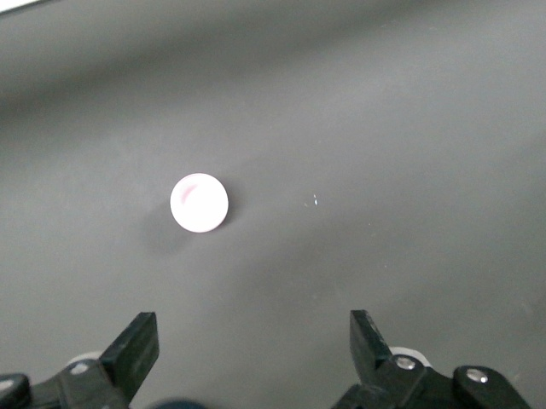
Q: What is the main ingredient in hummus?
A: Chickpeas
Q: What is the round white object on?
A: The round white object is on a plain grey surface.
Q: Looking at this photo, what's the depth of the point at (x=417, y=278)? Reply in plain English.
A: It's 636 millimetres away.
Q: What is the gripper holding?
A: The gripper does not appear to be holding anything.
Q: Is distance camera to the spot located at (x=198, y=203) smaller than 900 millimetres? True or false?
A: true
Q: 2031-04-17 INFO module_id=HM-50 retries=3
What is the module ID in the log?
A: HM-50
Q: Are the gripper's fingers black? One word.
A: Yes
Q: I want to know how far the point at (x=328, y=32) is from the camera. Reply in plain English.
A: 572 millimetres from the camera.
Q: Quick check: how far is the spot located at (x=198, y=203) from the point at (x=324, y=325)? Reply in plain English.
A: Best guess: 320 millimetres.
